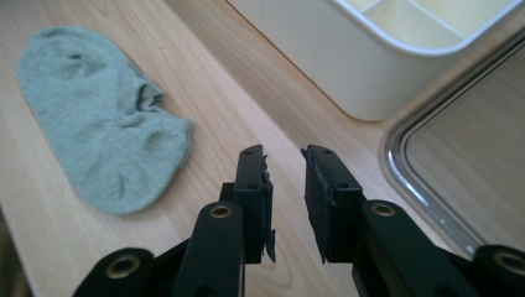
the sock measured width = 3 inches
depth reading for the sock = 8 inches
